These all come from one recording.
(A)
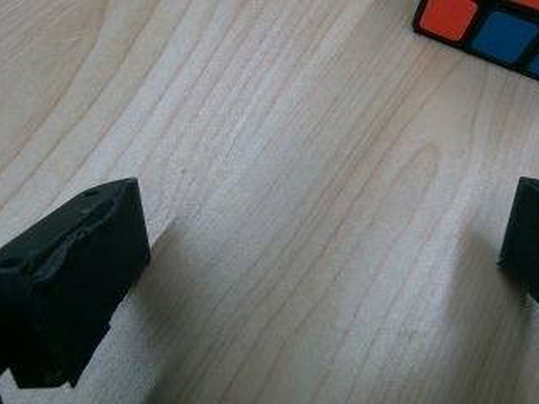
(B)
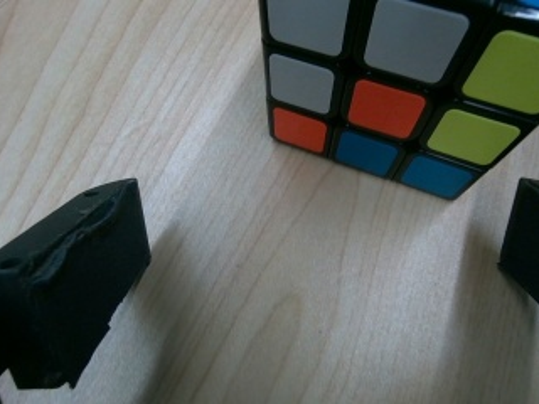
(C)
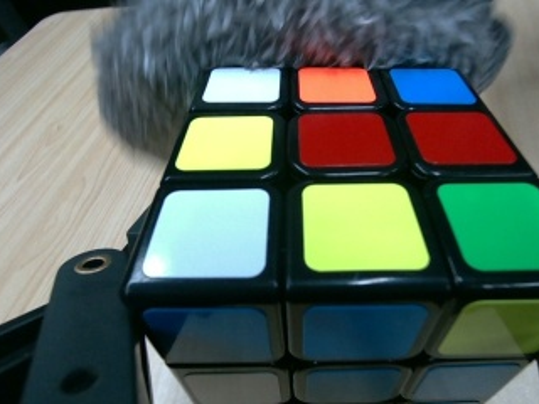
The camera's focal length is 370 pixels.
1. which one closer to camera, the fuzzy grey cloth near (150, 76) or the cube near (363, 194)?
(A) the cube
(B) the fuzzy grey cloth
A
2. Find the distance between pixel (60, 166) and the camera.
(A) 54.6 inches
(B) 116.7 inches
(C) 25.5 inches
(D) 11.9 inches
D
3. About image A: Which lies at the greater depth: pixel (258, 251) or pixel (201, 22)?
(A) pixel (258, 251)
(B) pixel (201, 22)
B
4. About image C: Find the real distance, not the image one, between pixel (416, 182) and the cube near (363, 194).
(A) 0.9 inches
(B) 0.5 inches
B
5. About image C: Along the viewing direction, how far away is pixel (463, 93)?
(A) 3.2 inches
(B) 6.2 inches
A
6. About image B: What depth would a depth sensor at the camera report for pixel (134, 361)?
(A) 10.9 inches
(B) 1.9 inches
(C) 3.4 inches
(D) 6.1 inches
C
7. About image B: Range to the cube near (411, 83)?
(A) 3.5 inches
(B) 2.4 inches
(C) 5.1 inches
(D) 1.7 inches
B
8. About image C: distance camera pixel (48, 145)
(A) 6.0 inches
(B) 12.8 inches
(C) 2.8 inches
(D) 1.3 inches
B
